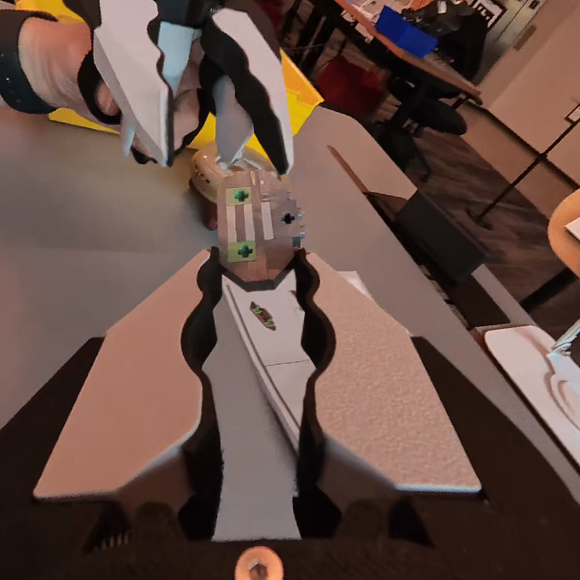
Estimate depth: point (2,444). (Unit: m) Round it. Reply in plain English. Point (2,444) lies at roughly 0.07m from the camera.
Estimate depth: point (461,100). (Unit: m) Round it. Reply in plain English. Point (461,100) lies at roughly 3.06m from the camera.
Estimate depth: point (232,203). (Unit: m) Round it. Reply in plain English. Point (232,203) lies at roughly 0.15m from the camera.
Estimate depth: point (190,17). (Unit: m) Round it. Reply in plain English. Point (190,17) lies at roughly 0.21m from the camera.
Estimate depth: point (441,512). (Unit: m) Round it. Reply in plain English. Point (441,512) lies at roughly 0.06m from the camera.
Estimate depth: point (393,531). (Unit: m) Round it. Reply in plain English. Point (393,531) lies at roughly 0.07m from the camera.
